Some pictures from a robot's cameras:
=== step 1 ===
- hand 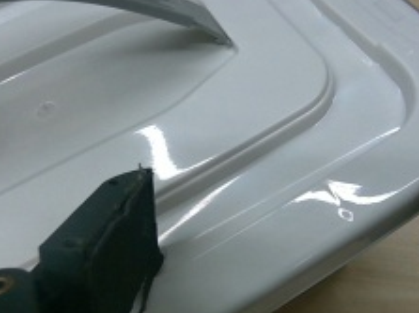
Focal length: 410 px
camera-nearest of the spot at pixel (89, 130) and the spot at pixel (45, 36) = spot at pixel (89, 130)
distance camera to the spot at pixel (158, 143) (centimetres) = 14
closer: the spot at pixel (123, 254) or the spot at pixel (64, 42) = spot at pixel (123, 254)
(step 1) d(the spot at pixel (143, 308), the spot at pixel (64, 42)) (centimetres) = 14
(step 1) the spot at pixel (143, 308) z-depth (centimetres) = 9
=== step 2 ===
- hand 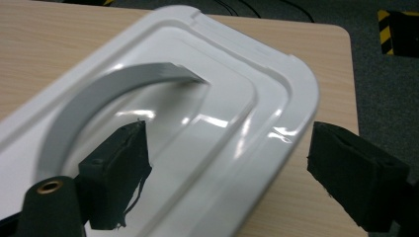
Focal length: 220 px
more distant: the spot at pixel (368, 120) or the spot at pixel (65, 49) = spot at pixel (368, 120)
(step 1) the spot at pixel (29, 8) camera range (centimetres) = 21
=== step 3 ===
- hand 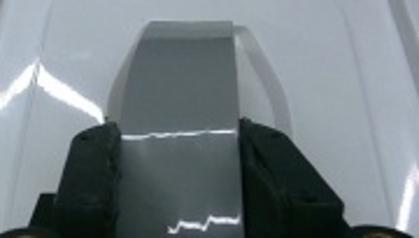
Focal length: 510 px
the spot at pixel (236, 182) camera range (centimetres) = 10
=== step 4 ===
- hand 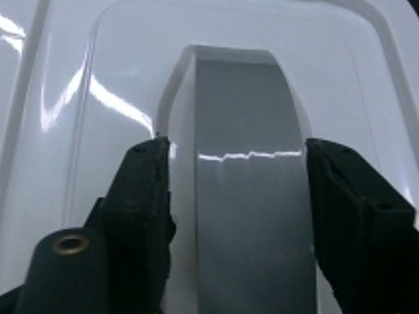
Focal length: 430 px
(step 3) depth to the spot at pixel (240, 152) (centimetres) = 10
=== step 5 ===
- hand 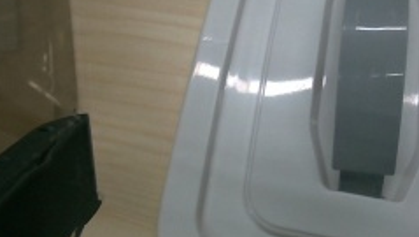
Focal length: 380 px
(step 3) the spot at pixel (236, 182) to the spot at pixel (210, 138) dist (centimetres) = 1
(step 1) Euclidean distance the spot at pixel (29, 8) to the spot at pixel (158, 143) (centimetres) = 12
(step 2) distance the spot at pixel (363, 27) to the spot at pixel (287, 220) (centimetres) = 135
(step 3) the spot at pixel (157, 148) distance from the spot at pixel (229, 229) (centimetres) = 2
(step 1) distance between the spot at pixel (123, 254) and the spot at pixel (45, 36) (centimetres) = 15
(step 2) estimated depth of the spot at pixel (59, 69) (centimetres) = 36
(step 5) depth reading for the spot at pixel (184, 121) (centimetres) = 18
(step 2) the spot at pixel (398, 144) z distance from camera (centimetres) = 86
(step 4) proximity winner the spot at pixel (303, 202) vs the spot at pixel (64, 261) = spot at pixel (64, 261)
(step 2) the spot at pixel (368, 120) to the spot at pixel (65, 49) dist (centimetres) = 110
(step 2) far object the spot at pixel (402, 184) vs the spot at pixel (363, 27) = spot at pixel (363, 27)
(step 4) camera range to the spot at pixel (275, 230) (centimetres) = 9
